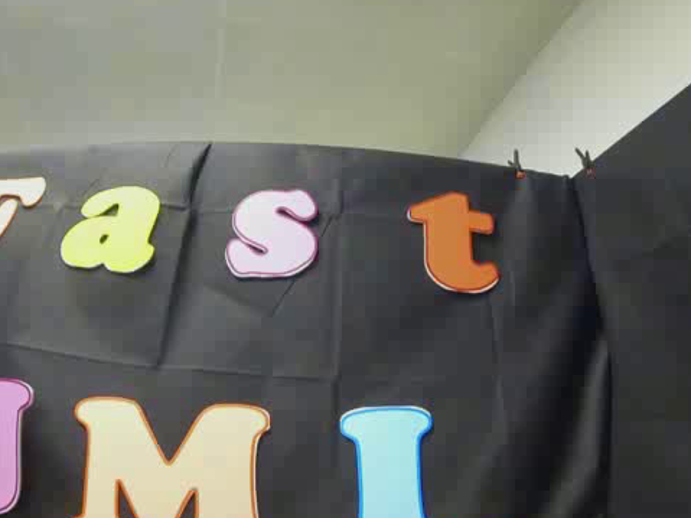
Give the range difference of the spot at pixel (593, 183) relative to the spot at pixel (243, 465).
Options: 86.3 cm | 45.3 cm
45.3 cm
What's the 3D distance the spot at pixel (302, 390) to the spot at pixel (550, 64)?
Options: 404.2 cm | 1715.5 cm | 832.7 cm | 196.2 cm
196.2 cm
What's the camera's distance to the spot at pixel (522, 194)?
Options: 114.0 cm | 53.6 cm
114.0 cm
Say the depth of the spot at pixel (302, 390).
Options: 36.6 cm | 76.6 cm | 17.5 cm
76.6 cm
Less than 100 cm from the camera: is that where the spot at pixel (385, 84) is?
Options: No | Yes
No
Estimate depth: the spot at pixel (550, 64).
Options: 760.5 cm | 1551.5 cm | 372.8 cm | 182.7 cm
182.7 cm
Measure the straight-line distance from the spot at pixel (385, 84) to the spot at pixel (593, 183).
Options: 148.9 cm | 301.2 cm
148.9 cm
